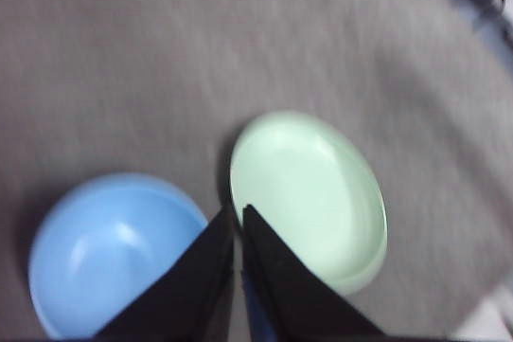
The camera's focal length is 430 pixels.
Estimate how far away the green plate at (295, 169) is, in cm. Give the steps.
Physical size ≈ 20.8 cm
Opposite edges: (238, 139), (386, 247)
Apparent size = sqrt((386 - 238)^2 + (247 - 139)^2) = 183 px
Distance = focal length * physical size / apparent size = 430 * 20.8 / 183 = 48.9 cm
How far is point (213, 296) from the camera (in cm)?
8.4
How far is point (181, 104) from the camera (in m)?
0.484
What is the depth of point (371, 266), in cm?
47.4
